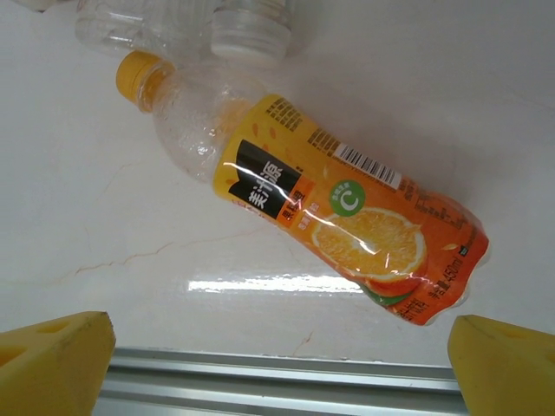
[request] how far is the orange juice bottle from the camera along each axis (x right, y down, z forward)? give three numbers in cm.
[reply] [5.2, 1.3, 14.8]
